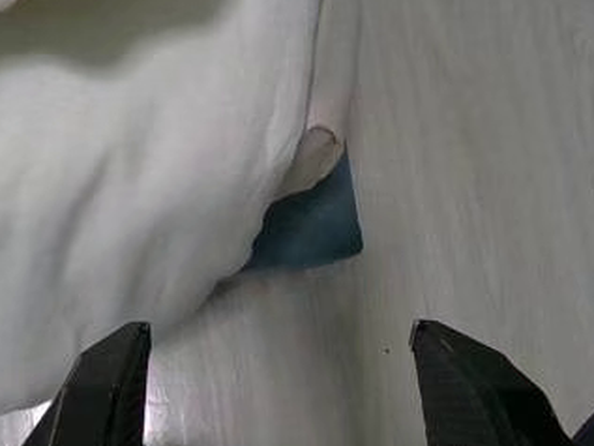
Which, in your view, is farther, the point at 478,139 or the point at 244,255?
the point at 478,139

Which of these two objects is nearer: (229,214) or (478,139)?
(229,214)

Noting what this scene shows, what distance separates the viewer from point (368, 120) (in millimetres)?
638

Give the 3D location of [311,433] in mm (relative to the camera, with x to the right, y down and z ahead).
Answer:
(11, 170, 603)

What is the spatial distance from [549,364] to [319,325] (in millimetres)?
190

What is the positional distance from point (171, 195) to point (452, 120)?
0.448m

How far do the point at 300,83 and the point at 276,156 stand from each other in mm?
25

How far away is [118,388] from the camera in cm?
8.7

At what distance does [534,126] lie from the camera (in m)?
0.656

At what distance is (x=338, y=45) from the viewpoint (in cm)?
28.2

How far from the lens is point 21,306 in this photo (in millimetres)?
236

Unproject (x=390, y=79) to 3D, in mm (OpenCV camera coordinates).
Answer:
(77, -120, 645)

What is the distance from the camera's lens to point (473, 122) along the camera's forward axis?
2.131ft

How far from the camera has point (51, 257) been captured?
230 mm

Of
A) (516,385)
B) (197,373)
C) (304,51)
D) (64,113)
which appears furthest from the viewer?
(197,373)

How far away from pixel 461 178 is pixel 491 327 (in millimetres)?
124

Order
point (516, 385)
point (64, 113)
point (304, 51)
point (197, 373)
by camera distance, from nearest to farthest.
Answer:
point (516, 385)
point (64, 113)
point (304, 51)
point (197, 373)

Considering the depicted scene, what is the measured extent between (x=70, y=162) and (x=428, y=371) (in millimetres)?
143

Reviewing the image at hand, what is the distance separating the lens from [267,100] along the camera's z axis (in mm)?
245

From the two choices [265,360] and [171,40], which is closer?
[171,40]

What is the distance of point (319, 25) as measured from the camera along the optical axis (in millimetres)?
266

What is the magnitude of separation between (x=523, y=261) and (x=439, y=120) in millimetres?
135

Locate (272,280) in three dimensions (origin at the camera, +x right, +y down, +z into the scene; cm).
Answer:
(-2.1, 4.7, 61.5)
